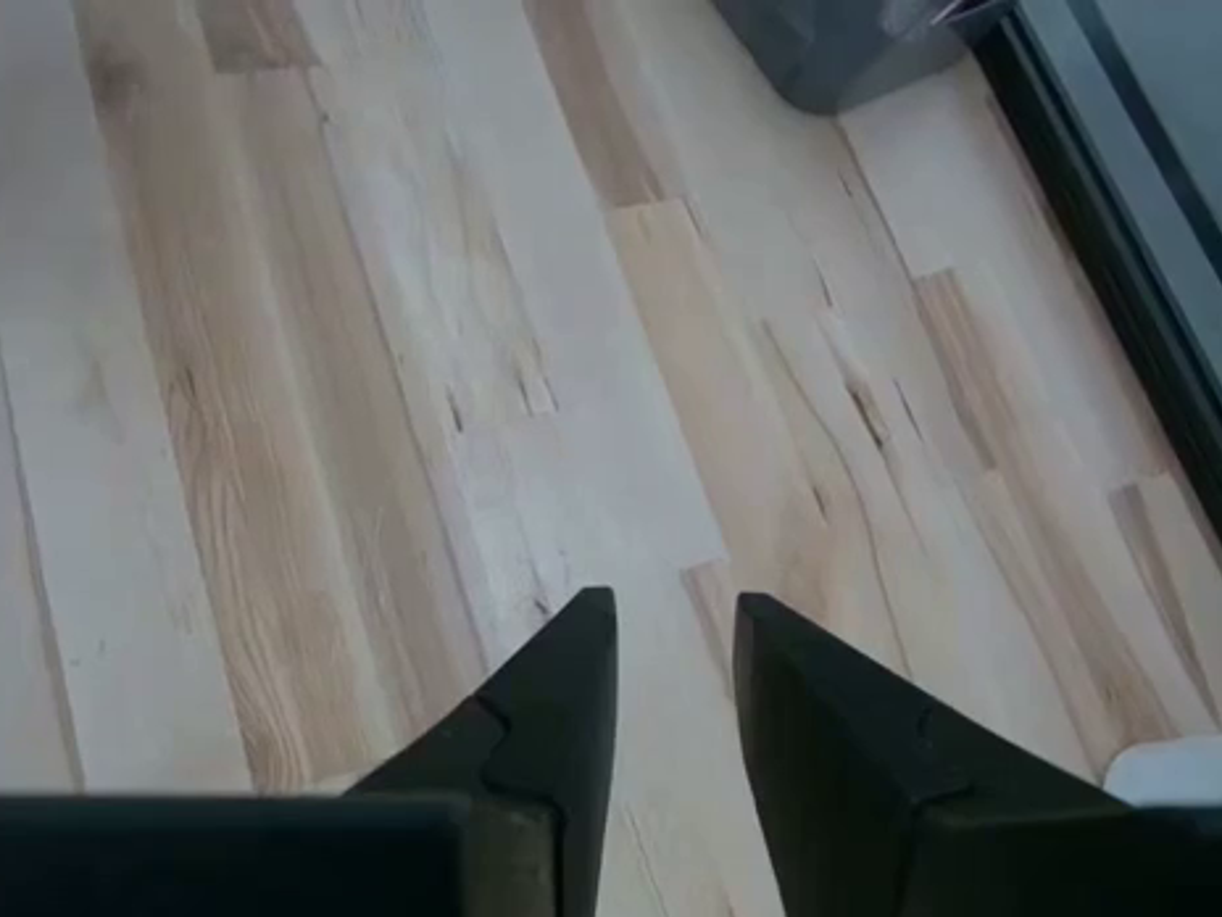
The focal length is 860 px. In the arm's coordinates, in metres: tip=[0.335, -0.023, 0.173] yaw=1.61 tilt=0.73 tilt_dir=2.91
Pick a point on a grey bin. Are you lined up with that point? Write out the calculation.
Grey bin: at (838, 51)
Going straight down, the gripper lands at: (492, 719)
Gap right in the image ≈ 0.127 m
Gap up in the image ≈ 0.267 m
Image right, in the arm's axes = (cos(yaw), sin(yaw)) = (cos(1.61), sin(1.61)) = (-0.039, 0.999)
Image up, in the arm's axes = (-sin(yaw), cos(yaw)) = (-0.999, -0.039)
Move = gap right × image right + gap up × image up = 0.127 × (-0.039, 0.999) + 0.267 × (-0.999, -0.039) = (-0.272, 0.116) m
Goal = tip + move = (0.335, -0.023) + (-0.272, 0.116) = (0.063, 0.093) m
Distance to move = √((-0.272)² + 0.116²) = 0.296 m
Lined up (within 0.02 m)? 0.296 ≥ 0.02, so no
